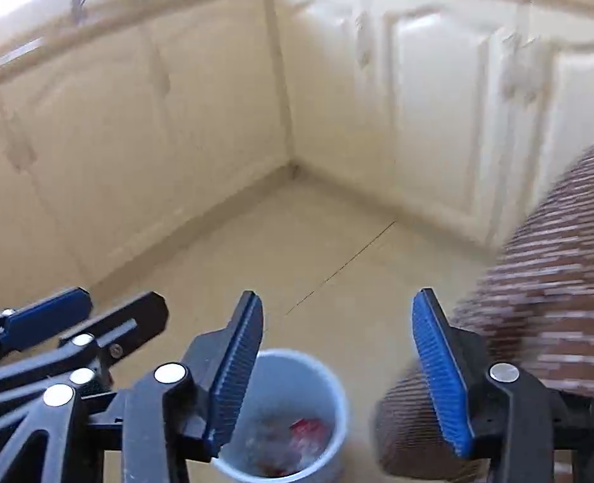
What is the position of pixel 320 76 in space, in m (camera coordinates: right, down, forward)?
(0.065, -0.505, 1.122)

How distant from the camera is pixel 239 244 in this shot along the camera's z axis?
1.306 metres

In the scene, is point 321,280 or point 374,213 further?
point 374,213

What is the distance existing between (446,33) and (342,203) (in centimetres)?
75.3

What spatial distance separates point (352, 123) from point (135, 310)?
1.087 meters

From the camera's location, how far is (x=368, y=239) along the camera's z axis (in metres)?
1.228

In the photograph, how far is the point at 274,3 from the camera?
107.3 centimetres

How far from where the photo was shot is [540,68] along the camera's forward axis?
0.612 meters

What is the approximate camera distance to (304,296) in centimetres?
109.8

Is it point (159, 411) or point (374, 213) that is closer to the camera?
point (159, 411)

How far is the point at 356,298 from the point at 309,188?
57.1 cm

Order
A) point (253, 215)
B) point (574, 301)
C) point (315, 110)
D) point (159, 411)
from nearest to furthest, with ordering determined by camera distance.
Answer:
point (159, 411) → point (574, 301) → point (315, 110) → point (253, 215)

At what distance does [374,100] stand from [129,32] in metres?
0.703

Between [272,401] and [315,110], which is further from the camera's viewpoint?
[315,110]

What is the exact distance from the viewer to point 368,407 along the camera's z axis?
2.679 ft

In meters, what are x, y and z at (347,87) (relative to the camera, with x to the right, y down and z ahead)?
(0.142, -0.443, 1.059)

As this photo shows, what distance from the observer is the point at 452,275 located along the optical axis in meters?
1.058

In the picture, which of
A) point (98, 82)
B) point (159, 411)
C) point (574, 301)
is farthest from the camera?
point (98, 82)

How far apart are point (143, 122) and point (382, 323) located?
0.853 m

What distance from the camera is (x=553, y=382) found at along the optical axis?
126 millimetres

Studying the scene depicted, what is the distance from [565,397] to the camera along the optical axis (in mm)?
66

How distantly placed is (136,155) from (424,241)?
0.911 meters

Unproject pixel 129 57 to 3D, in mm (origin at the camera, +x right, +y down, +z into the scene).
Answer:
(-459, -471, 890)
